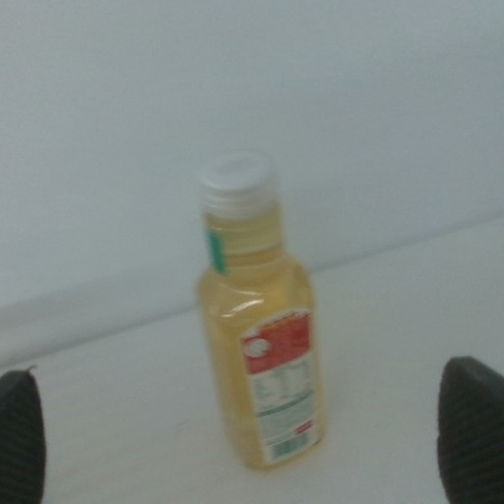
viewer distance to the yellow juice bottle ... 335 mm
object width the yellow juice bottle ... 61 mm
